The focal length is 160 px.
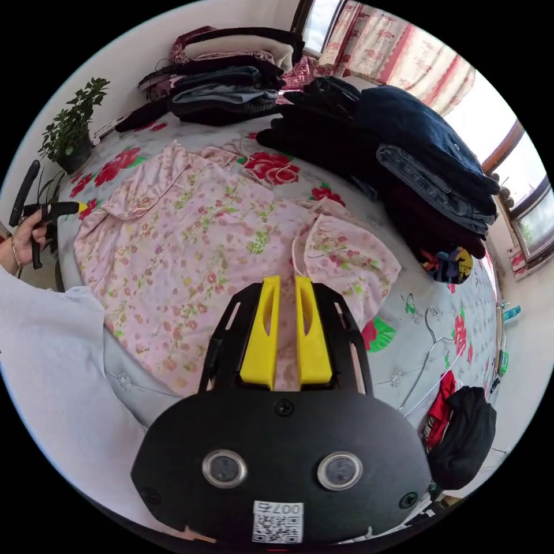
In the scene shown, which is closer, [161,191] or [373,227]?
[161,191]

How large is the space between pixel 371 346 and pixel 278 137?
538 mm

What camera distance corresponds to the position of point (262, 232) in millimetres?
257

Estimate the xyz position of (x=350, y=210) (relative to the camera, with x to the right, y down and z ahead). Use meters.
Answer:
(0.174, -0.168, 0.339)

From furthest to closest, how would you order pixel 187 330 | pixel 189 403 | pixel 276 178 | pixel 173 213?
pixel 276 178 > pixel 173 213 > pixel 187 330 > pixel 189 403

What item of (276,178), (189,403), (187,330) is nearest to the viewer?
(189,403)

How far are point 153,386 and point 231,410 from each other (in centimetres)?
24.5

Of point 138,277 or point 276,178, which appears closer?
point 138,277

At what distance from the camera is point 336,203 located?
0.30 metres

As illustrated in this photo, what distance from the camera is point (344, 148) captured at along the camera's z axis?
29.4cm

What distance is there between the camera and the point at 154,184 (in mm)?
262

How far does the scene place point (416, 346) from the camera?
0.26 metres

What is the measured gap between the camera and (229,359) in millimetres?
65

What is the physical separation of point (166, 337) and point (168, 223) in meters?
0.20

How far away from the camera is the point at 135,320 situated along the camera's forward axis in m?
0.20

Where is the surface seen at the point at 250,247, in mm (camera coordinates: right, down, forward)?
(-41, -53, 246)

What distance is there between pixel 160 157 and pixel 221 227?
0.31 m

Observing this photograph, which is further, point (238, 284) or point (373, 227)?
point (373, 227)

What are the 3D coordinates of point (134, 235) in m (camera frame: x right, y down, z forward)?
(-0.279, -0.092, 0.237)

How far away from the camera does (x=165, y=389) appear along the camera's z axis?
0.17 meters

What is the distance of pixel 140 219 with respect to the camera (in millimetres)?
247

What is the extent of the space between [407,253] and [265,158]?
44.5 centimetres

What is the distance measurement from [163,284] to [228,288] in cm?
11.1
